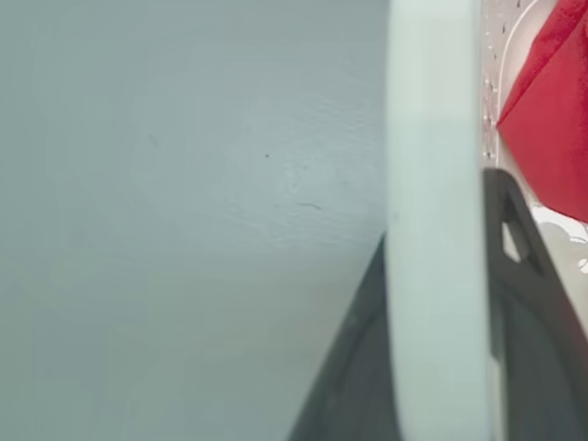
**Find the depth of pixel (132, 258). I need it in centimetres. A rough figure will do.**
Its depth is about 25 cm.

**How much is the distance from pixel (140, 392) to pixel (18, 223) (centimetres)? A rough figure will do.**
They're about 8 cm apart.

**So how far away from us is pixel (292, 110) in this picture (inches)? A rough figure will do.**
Close to 9 in.

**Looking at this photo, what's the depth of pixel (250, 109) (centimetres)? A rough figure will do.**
About 24 cm from the camera.

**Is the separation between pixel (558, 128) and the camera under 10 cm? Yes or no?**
no

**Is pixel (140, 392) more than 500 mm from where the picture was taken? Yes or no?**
no

